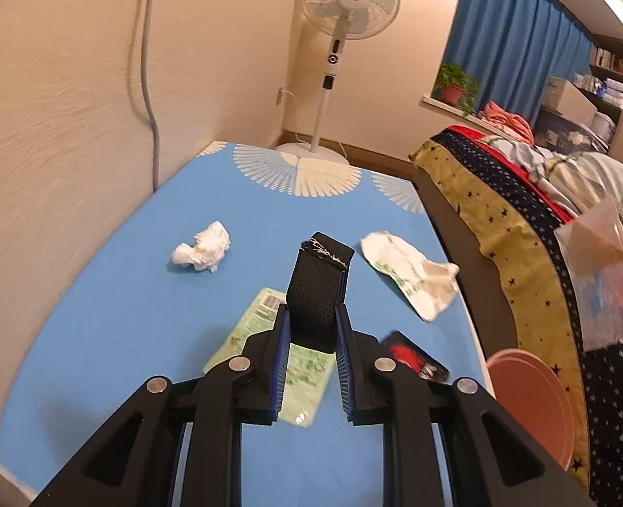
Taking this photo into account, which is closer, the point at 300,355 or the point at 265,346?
the point at 265,346

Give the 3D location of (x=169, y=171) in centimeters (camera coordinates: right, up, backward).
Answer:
(-23.6, 13.4, -39.3)

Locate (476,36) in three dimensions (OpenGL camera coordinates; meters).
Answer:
(1.301, 1.686, -1.322)

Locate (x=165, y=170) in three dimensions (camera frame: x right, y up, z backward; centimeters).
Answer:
(-23.6, 13.1, -38.2)

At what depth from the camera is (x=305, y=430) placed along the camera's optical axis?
184mm

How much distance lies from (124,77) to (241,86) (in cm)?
46.6

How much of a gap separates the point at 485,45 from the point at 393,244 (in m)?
2.30

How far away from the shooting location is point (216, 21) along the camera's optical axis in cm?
33.6

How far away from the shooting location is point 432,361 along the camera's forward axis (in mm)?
241

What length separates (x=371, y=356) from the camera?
0.272 ft

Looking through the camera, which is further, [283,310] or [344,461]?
[344,461]

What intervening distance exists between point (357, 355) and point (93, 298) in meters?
0.27

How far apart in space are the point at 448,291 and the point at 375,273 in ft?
0.33

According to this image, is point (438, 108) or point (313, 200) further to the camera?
point (438, 108)

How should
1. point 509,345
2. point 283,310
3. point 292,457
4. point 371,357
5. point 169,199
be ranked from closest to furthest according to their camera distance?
point 371,357 → point 283,310 → point 292,457 → point 169,199 → point 509,345

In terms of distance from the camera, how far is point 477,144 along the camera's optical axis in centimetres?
72.7

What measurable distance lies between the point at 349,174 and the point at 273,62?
2.136 feet

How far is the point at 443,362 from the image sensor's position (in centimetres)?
25.3

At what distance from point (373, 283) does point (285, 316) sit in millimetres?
233

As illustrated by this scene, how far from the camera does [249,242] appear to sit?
33.7 centimetres

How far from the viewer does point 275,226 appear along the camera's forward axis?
375 mm

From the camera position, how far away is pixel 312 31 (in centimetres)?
108.5

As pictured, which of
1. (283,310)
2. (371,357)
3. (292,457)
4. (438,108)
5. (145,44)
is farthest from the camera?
(438,108)
